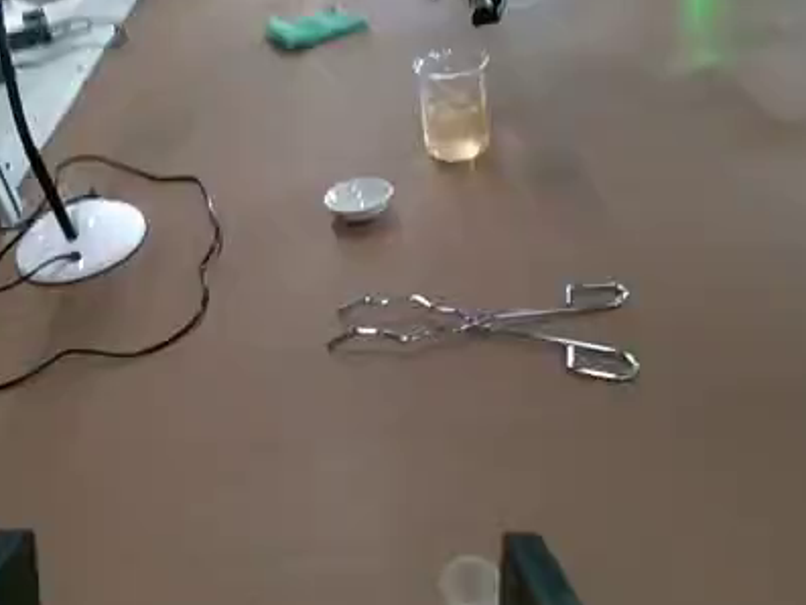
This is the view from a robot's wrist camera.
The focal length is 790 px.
Teleop check — nudging the hand 140 millimeters forward, would it still be short of the test tube seen at (469, 579)? Answer yes or no.
Yes
From the jaws, how far left or right is the test tube seen at (469, 579) in mm? Roughly is fine. Positive means right.
89
The test tube seen at (469, 579): does the gripper go up or down in its camera picture to point straight at it?
down
